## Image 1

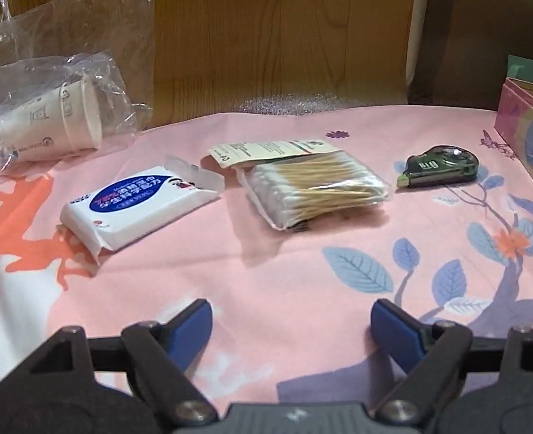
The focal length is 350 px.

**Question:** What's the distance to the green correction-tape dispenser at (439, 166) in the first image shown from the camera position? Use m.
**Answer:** Approx. 0.254 metres.

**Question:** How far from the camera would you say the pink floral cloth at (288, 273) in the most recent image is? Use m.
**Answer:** Approx. 0.185 metres.

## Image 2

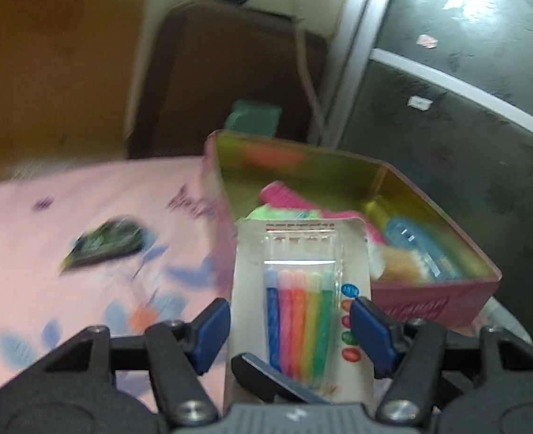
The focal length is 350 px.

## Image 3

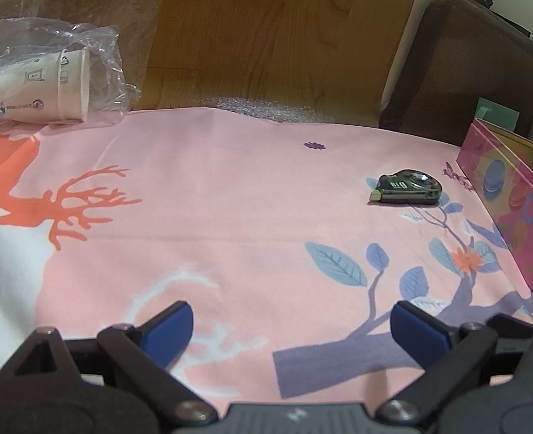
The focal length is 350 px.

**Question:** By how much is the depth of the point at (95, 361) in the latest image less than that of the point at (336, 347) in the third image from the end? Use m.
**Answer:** 0.058 metres.

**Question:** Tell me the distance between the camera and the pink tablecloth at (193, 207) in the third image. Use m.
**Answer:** Approx. 0.237 metres.

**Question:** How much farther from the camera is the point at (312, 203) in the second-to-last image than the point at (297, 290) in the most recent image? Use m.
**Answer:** 0.325 metres.

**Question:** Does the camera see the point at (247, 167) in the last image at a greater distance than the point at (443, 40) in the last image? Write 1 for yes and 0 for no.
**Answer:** 0

